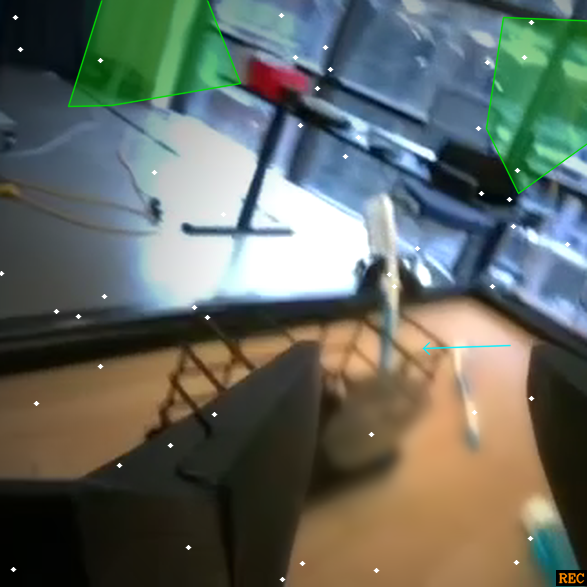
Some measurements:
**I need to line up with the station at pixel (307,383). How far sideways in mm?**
19 millimetres left

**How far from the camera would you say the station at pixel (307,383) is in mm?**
About 89 millimetres

